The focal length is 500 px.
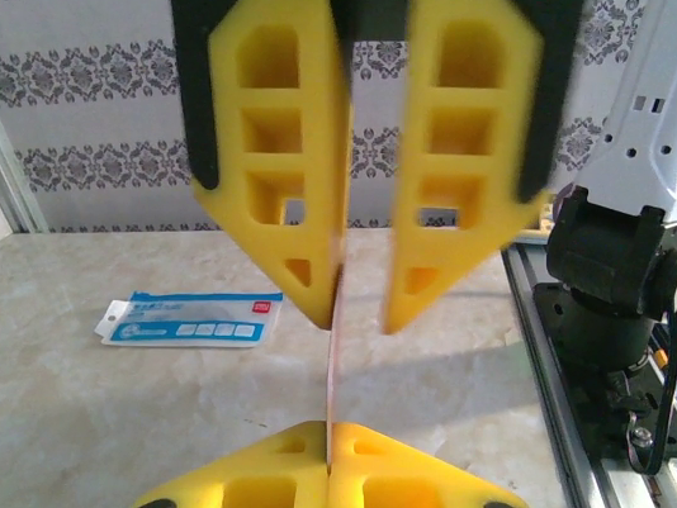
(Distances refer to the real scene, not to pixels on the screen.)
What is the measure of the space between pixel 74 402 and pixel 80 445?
0.181 ft

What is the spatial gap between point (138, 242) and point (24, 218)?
0.255 meters

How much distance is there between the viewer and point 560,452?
1.152 ft

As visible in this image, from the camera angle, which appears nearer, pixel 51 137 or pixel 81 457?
pixel 81 457

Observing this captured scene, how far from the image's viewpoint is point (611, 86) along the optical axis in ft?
1.994

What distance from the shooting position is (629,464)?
1.097 feet

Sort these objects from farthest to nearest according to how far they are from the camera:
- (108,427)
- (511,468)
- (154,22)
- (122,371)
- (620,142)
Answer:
1. (154,22)
2. (122,371)
3. (108,427)
4. (511,468)
5. (620,142)

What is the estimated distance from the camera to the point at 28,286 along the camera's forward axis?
1.978 feet

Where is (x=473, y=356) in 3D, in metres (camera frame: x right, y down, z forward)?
(0.119, 0.090, 0.439)

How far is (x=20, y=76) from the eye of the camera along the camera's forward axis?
68.6 centimetres

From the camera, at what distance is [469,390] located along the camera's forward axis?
0.406 m

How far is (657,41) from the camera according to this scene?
295 mm

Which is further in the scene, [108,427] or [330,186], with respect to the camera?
[108,427]

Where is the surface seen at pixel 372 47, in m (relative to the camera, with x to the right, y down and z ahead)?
(0.041, -0.252, 0.615)

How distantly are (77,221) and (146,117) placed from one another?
23.2 centimetres

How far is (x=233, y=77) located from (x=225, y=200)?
2.2 cm

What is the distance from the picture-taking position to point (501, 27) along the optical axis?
0.078 metres

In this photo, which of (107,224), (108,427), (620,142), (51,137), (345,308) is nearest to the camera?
(620,142)

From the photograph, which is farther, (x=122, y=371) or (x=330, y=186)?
(x=122, y=371)

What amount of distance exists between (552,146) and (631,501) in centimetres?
32.9

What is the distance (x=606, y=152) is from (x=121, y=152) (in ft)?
2.112

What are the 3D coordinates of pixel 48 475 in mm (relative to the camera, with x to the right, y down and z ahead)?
(-221, 169, 366)

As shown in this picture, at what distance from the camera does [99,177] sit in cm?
75.6
